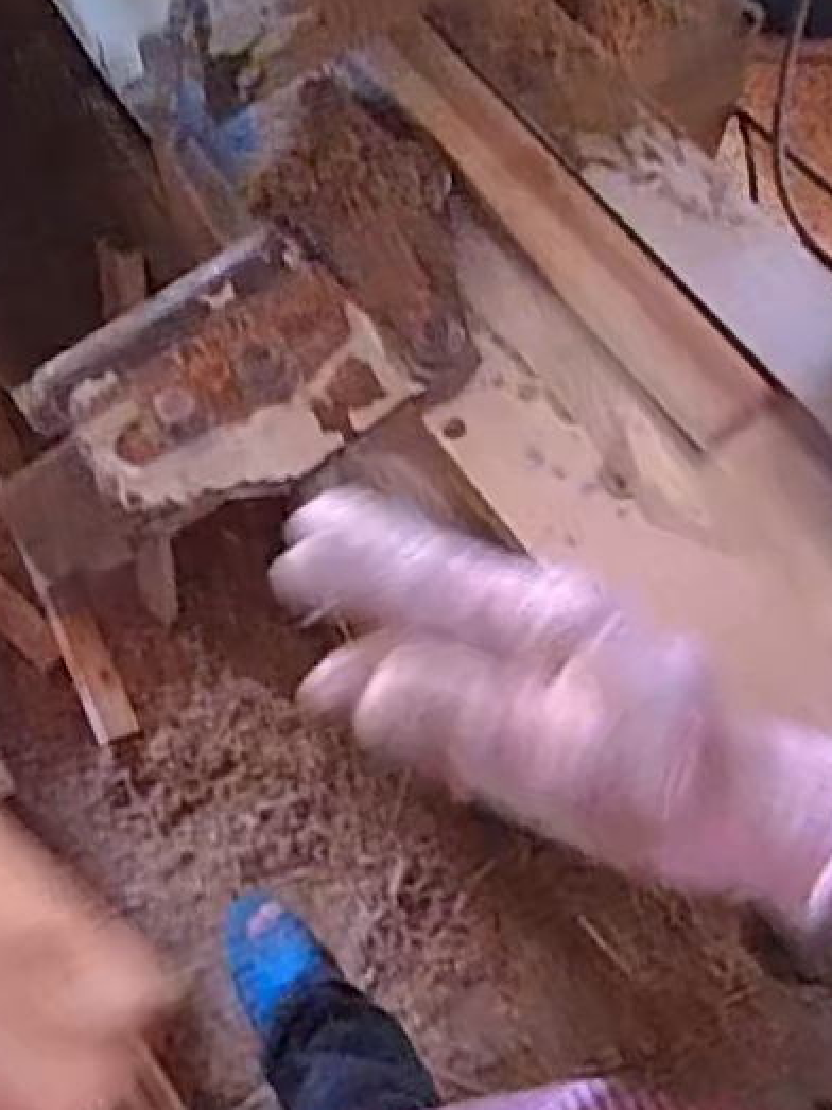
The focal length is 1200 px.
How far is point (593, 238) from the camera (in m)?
0.595
